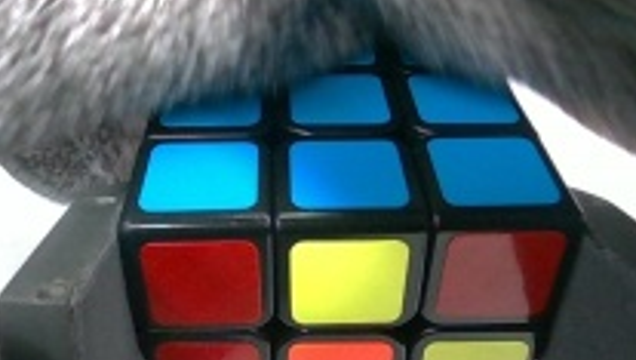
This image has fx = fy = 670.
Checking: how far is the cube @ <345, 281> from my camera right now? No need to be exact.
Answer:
about 8 centimetres
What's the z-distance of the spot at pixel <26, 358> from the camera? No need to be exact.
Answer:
about 6 centimetres
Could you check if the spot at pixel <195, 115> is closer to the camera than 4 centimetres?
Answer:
no
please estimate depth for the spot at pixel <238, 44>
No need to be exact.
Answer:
about 11 centimetres
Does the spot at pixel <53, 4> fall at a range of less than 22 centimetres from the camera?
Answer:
yes
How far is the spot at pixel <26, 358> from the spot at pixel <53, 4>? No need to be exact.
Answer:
about 6 centimetres
